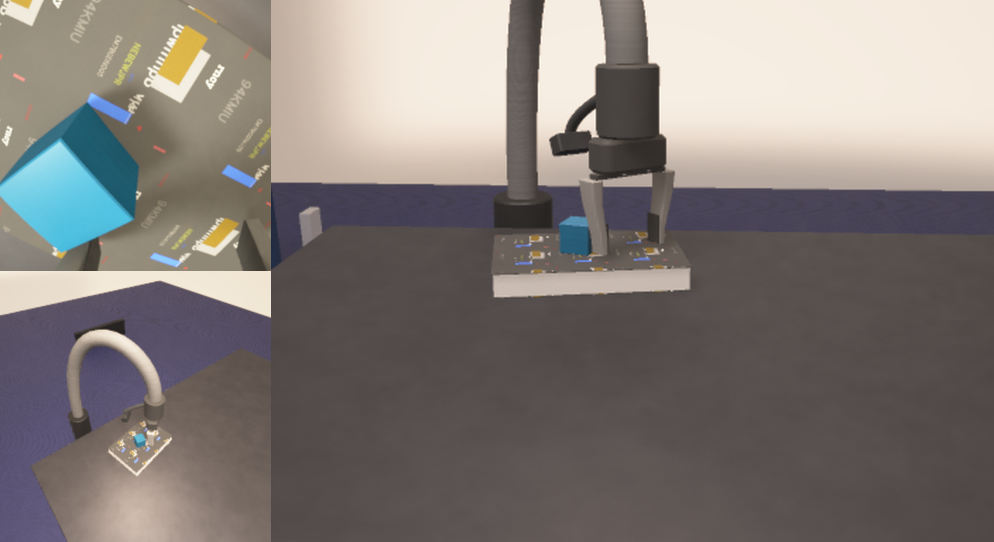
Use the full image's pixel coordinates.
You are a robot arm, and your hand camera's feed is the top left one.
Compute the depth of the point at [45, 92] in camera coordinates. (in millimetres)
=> 105
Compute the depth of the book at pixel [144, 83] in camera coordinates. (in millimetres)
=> 101
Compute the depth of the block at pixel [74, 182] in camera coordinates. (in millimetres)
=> 79
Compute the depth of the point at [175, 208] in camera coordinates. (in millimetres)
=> 125
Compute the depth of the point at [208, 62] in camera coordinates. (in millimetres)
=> 96
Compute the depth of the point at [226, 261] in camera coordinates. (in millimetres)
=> 141
